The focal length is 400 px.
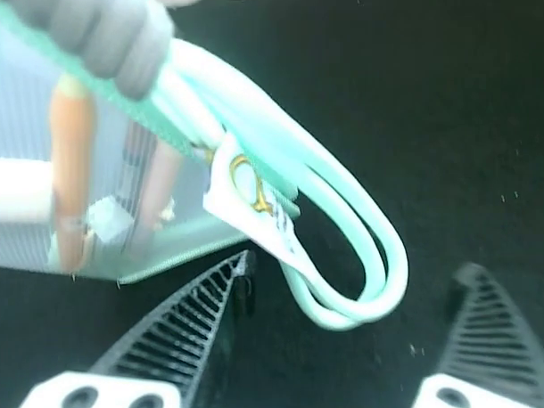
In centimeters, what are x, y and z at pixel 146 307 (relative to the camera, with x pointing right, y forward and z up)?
(-7.4, 24.0, -6.1)

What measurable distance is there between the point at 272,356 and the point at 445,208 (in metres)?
0.124

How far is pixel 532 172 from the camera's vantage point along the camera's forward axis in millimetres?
223

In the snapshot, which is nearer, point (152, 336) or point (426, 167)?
point (152, 336)

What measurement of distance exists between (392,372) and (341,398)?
26 millimetres

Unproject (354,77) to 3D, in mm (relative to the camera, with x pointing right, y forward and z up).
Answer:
(67, 329, 103)

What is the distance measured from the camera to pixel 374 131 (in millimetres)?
284

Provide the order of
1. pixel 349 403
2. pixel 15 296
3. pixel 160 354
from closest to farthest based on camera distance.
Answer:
pixel 160 354
pixel 349 403
pixel 15 296

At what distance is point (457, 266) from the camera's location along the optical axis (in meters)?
0.205

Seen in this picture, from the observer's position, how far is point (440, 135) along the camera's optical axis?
261mm

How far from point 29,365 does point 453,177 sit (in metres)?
0.283

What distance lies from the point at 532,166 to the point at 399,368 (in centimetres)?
13.5

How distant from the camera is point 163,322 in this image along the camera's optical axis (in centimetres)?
10.0

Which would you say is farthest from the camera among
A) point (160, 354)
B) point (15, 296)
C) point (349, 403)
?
point (15, 296)

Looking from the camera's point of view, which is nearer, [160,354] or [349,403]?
[160,354]

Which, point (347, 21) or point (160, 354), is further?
point (347, 21)

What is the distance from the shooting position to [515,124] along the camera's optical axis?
247 millimetres

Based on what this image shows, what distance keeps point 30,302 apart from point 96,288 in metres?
0.057

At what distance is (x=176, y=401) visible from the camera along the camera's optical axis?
7.5 cm

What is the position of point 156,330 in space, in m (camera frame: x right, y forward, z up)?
(-0.028, 0.098, -0.031)

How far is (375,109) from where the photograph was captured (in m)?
0.298

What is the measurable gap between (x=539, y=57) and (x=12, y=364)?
402 mm

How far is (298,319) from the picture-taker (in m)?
0.214
